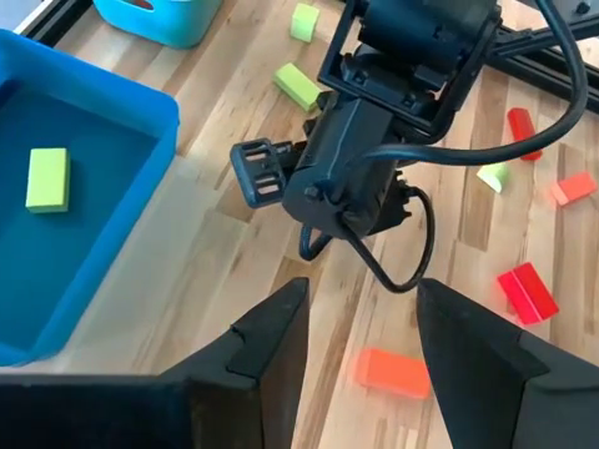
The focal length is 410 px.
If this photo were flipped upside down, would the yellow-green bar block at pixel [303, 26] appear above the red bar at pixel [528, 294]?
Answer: no
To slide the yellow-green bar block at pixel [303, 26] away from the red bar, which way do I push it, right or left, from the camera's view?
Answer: left
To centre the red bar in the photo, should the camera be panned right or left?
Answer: right
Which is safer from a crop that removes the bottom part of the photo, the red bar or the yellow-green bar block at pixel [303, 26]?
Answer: the yellow-green bar block
